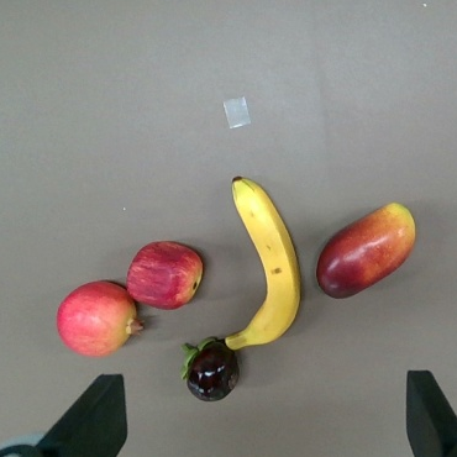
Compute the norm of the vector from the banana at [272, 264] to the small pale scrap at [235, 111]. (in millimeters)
170 millimeters or so.

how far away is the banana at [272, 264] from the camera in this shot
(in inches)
About 19.9 inches.

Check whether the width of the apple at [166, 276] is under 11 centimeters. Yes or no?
yes

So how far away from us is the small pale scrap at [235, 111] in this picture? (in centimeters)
About 52.2 centimeters from the camera.

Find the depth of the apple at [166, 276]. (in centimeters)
I'd say 48.2 centimeters.

